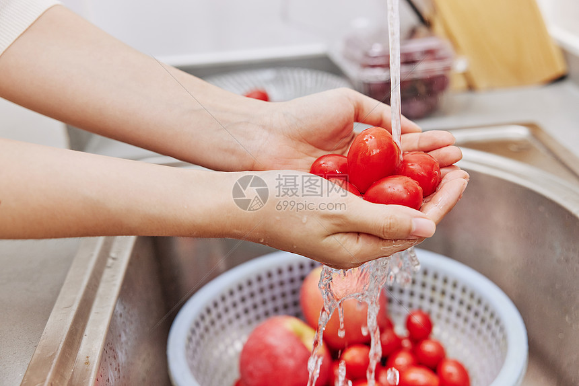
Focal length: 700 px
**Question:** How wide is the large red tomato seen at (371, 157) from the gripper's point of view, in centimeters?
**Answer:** My estimate is 3.7 cm.

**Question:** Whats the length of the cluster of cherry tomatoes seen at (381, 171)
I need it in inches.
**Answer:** Estimated 3.6 in.

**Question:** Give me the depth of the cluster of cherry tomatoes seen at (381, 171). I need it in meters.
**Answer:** Roughly 0.505 m from the viewpoint.

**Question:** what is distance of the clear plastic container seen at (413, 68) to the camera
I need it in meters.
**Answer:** About 0.757 m from the camera.

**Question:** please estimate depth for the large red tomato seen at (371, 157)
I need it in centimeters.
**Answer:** 49.9 cm, roughly.

